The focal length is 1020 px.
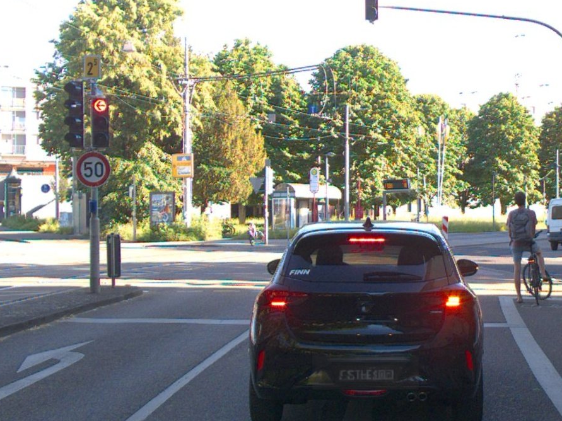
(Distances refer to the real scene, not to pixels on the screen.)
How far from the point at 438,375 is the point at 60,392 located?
3524 millimetres

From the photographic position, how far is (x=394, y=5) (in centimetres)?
2078

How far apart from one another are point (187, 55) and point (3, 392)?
48.9m

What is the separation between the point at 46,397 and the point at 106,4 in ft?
179

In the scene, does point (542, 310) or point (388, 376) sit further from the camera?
point (542, 310)

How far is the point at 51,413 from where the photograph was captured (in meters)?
8.07

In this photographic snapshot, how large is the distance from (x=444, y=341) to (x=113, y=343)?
6.03 meters

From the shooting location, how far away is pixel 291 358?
23.1 feet

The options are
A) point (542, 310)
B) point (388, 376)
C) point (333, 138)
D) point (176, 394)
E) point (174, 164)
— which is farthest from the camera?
point (333, 138)

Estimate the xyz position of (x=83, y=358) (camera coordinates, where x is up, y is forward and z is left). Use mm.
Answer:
(-1470, 10936, 2041)

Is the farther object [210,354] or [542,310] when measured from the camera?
[542,310]

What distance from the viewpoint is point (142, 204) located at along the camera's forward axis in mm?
60525

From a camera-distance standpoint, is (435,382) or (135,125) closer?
(435,382)

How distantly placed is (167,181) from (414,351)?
56302 mm

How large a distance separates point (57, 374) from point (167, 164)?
175 ft

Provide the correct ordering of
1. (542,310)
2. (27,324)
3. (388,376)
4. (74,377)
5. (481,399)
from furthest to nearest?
(542,310), (27,324), (74,377), (481,399), (388,376)

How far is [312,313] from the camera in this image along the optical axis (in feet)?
23.0

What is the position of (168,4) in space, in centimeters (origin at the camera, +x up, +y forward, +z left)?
(1139, 6023, 645)

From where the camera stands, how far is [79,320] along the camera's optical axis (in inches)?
574

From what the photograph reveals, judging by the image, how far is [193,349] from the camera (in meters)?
11.7

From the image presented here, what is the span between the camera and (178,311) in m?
15.8

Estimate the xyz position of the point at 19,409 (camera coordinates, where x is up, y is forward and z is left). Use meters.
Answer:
(-1.46, 8.09, 1.98)

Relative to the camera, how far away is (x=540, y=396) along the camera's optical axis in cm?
844
